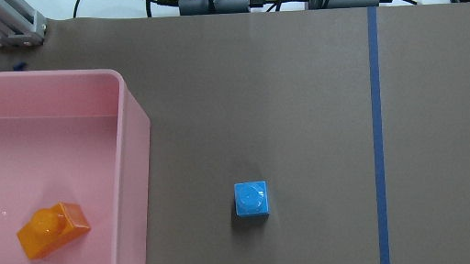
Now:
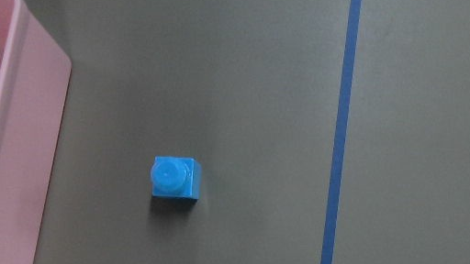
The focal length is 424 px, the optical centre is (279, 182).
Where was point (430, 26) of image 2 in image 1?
[438, 41]
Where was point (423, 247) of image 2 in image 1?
[464, 226]
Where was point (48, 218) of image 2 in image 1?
[151, 247]
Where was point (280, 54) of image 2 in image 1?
[317, 85]
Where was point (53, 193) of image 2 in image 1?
[152, 227]
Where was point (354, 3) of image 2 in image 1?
[371, 33]
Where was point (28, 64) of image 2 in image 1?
[131, 126]
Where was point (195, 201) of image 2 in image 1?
[268, 215]
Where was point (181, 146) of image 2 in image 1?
[248, 172]
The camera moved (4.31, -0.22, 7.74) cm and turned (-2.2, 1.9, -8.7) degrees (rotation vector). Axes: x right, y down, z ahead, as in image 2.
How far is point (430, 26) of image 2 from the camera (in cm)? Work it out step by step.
Same point in image 1: (438, 41)
Lens distortion: small
Without the rotation = (438, 41) rotated by (2.2, -1.9, 8.7) degrees = (445, 49)
Shift in y = 49 − 26 = 23 px
Pixels from centre = 49 − 182 = -133 px
Depth = (focal length × move down − pixels from centre × move ahead) ÷ shift = (424 × (-0.22) − (-133) × 7.74) ÷ 23 = (-93.28 − (-1029.42)) ÷ 23 = 936.14 ÷ 23 = 40.7 cm
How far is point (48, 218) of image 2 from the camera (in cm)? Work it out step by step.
Same point in image 1: (151, 247)
Lens distortion: small
Without the rotation = (151, 247) rotated by (2.2, -1.9, 8.7) degrees = (129, 210)
Shift in x = 129 − 48 = 81 px
Pixels from centre = 129 − 279 = -150 px
Depth = (focal length × move right − pixels from centre × move ahead) ÷ shift = (424 × 4.31 − (-150) × 7.74) ÷ 81 = (1827.44 − (-1161)) ÷ 81 = 2988.44 ÷ 81 = 36.9 cm
